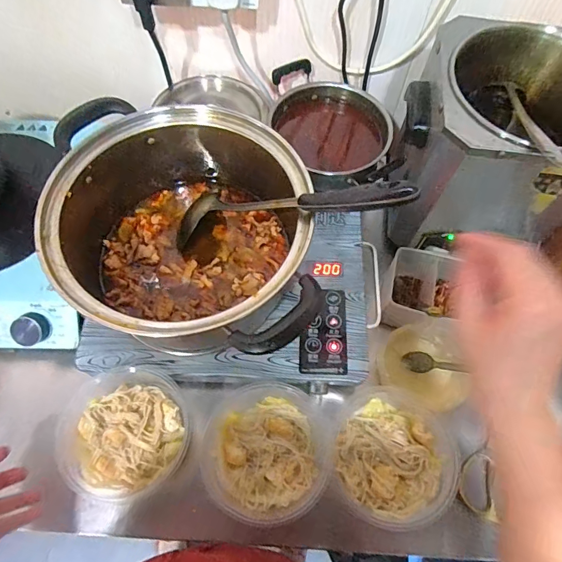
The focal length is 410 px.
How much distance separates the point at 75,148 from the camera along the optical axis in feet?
1.512

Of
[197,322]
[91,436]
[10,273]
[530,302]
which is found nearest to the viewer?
[530,302]

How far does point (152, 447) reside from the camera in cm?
47.7

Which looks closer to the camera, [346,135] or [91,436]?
[91,436]

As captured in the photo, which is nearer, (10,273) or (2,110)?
(10,273)

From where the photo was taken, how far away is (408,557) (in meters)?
1.113

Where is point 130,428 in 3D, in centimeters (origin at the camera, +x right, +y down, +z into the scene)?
(-17.7, 17.3, 48.2)

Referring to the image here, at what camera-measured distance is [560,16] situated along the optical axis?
0.577m

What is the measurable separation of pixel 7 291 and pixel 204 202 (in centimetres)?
29.2

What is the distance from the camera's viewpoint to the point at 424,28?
60.1 centimetres

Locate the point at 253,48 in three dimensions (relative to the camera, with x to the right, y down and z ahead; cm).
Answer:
(-4.3, -35.8, 63.0)

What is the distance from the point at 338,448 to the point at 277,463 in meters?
0.073

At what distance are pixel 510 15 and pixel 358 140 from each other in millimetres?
285

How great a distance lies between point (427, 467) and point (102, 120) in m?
0.545

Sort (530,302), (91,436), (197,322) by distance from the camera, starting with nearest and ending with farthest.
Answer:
1. (530,302)
2. (197,322)
3. (91,436)

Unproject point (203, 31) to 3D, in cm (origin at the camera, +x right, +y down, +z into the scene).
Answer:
(-11.6, -37.4, 61.5)

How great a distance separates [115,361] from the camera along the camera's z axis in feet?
1.662

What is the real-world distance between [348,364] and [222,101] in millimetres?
444

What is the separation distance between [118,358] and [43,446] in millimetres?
157

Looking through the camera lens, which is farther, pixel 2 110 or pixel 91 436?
pixel 2 110

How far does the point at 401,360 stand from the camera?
57.6 centimetres

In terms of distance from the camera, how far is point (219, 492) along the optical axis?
45.3 centimetres

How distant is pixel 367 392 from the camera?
0.526 metres
